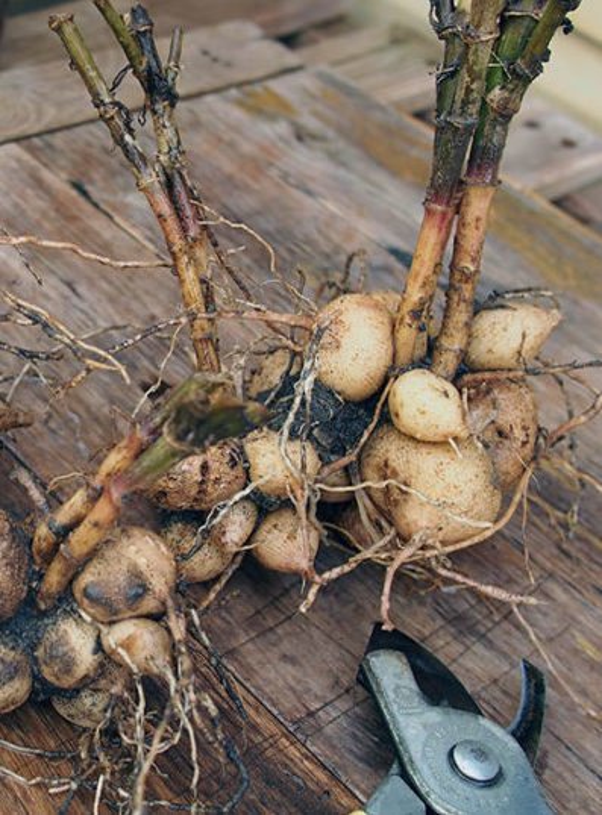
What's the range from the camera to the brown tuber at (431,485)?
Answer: 68.9 centimetres
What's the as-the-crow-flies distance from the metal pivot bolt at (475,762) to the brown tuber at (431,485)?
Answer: 11.2 centimetres
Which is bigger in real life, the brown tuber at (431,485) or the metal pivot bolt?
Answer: The brown tuber
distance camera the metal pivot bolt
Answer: 63.6 centimetres
